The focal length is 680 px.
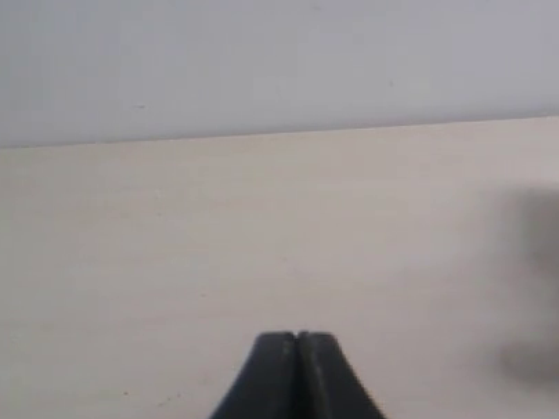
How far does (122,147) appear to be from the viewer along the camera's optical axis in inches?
26.68

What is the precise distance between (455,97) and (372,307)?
35.0cm

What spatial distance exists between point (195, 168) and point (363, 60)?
0.668ft

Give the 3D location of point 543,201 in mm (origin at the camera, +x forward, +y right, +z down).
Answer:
(573, 223, -7)

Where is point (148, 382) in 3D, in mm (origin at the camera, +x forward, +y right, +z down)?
(399, -76, 100)

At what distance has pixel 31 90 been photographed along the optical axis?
656 mm

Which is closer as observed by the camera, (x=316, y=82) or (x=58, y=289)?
(x=58, y=289)

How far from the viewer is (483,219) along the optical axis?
0.55 metres

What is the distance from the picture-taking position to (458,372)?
0.40 meters

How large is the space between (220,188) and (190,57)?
5.76 inches

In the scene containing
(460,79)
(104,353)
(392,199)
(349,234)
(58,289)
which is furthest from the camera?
(460,79)

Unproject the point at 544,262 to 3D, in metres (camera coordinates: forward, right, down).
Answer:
(0.495, 0.193, 0.038)

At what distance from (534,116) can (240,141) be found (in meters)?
0.33

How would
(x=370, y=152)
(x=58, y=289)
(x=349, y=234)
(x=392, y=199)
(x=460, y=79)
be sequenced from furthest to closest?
1. (x=460, y=79)
2. (x=370, y=152)
3. (x=392, y=199)
4. (x=349, y=234)
5. (x=58, y=289)

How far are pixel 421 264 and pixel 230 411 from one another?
0.42 meters

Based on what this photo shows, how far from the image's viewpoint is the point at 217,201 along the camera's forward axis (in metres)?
0.58

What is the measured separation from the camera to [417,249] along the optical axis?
1.678ft

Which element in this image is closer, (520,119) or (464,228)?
(464,228)

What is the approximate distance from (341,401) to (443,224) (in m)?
0.47

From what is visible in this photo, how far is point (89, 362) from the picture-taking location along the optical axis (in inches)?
16.30

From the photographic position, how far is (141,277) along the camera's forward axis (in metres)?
0.49

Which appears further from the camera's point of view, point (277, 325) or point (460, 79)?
point (460, 79)

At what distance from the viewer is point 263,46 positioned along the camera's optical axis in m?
0.66
